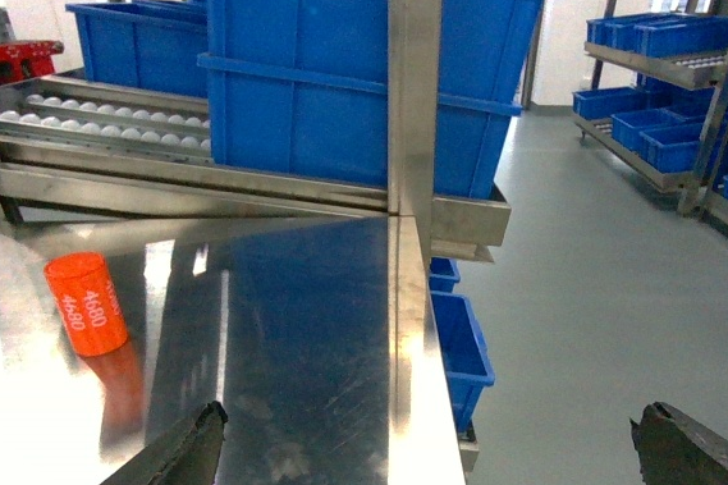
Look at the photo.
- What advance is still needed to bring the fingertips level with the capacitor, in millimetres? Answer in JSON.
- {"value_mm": 293}
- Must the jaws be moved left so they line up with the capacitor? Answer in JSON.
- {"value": true}
